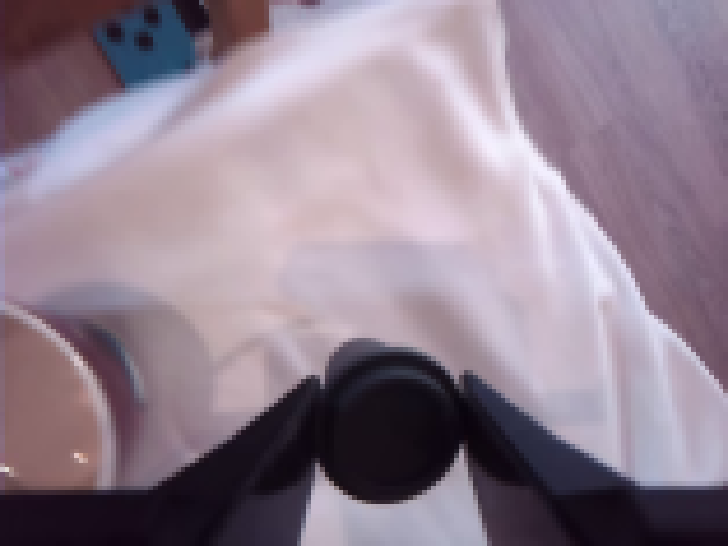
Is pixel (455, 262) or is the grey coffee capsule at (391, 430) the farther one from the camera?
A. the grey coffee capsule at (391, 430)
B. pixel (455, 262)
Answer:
B. pixel (455, 262)
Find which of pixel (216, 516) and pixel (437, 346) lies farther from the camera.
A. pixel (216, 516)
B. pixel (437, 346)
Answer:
B. pixel (437, 346)
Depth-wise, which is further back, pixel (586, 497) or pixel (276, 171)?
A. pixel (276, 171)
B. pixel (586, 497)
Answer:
A. pixel (276, 171)
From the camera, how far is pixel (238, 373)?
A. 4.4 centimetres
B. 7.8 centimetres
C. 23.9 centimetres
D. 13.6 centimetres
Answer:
C. 23.9 centimetres
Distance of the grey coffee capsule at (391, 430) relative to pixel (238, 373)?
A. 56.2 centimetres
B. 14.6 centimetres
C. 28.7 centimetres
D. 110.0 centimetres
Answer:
B. 14.6 centimetres
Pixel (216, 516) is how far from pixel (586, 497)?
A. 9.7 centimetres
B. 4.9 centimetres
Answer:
B. 4.9 centimetres
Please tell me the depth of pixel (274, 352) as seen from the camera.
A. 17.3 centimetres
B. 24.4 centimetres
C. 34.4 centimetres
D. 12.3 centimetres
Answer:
B. 24.4 centimetres
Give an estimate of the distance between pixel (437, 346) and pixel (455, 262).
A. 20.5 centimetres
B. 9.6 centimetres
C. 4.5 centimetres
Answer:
C. 4.5 centimetres
